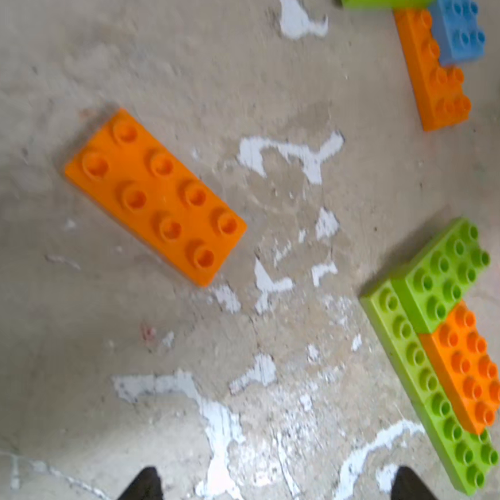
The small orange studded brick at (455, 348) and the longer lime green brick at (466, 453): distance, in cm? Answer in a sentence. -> Between the small orange studded brick at (455, 348) and the longer lime green brick at (466, 453), the distance is 6.0 cm.
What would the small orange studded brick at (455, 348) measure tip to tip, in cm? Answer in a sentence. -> The longest side of the small orange studded brick at (455, 348) is approximately 6.3 cm.
